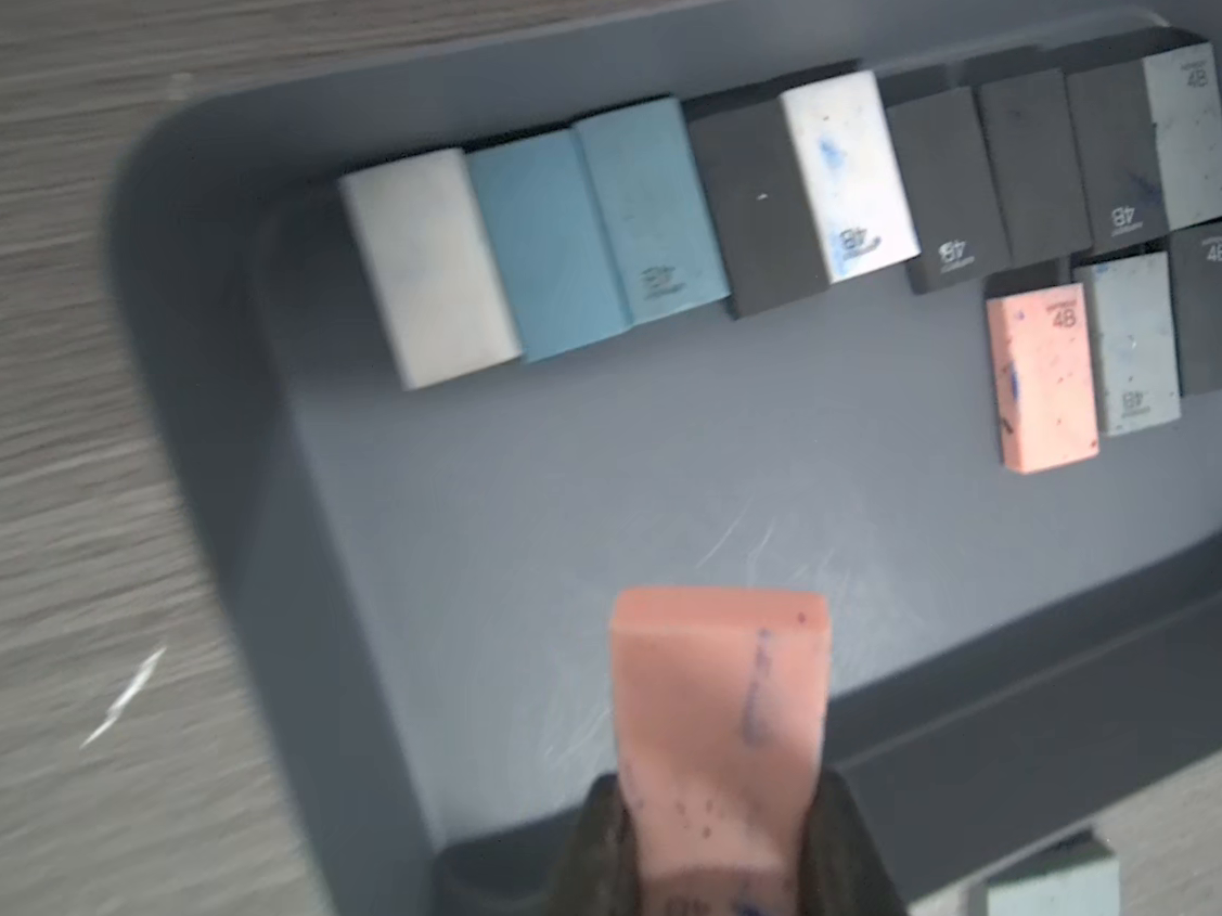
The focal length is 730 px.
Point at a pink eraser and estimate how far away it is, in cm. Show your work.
Pixel: (1037, 323)
Edges: (1033, 292), (1053, 466)
Size in pixels = sqrt((1053 - 1033)^2 + (466 - 292)^2) = 175 px
True size: about 4.4 cm
Depth = focal length * true size / size in pixels = 730 * 4.4 / 175 = 18.4 cm
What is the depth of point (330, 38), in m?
0.159
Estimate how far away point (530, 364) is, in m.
0.162
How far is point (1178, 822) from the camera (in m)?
0.232
